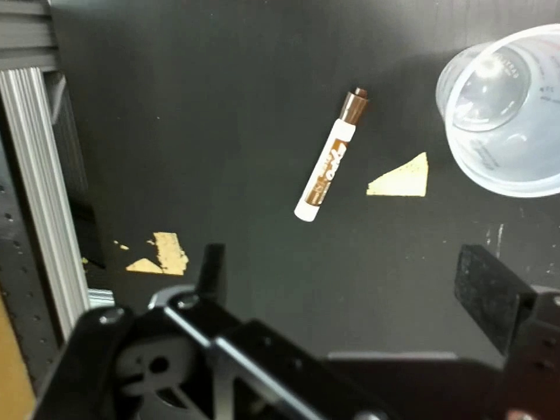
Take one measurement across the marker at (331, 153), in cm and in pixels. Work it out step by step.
Physical span ≈ 12.2 cm
Edges: (302, 219), (361, 88)
Span in the image = √((361 - 302)² + (219 - 88)²) = 144 px
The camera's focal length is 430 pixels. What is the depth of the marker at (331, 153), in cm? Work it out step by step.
Depth = focal length × physical span / span in the image = 430 × 12.2 / 144 = 36.4 cm
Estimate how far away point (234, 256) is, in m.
0.43
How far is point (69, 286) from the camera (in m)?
0.43
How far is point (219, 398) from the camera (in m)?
0.10
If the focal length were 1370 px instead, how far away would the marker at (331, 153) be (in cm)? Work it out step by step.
Depth = focal length × physical span / span in the image = 1370 × 12.2 / 144 = 116.1 cm
